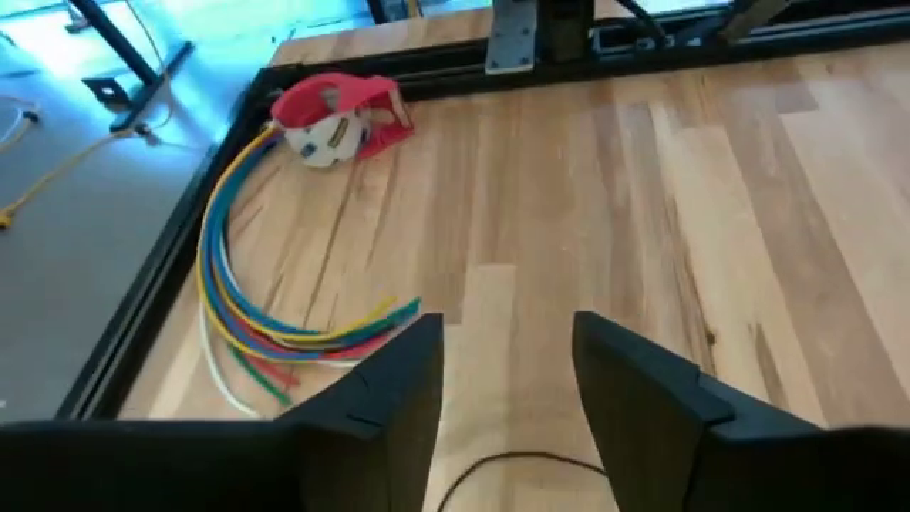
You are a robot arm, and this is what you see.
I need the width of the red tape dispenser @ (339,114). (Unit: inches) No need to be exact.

5 in, roughly.

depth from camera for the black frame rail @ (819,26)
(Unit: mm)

That's 414 mm.

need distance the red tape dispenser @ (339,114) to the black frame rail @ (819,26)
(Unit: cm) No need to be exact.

~45 cm

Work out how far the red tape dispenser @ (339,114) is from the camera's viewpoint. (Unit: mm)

Looks like 442 mm.

